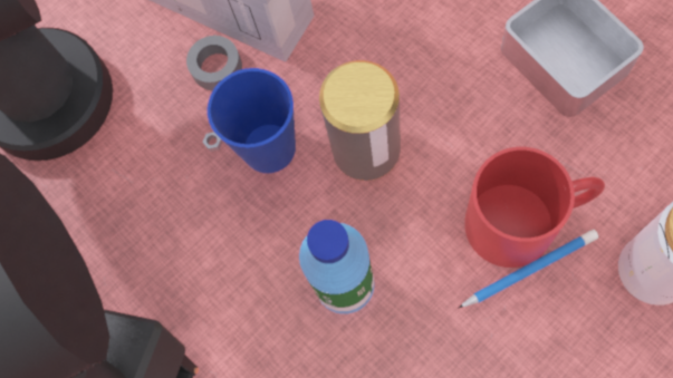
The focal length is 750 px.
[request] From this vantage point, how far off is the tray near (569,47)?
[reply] 0.740 m
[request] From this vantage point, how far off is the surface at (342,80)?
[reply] 0.618 m
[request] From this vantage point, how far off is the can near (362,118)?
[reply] 0.605 m
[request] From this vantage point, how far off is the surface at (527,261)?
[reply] 0.660 m
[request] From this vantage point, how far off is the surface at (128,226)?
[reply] 0.723 m
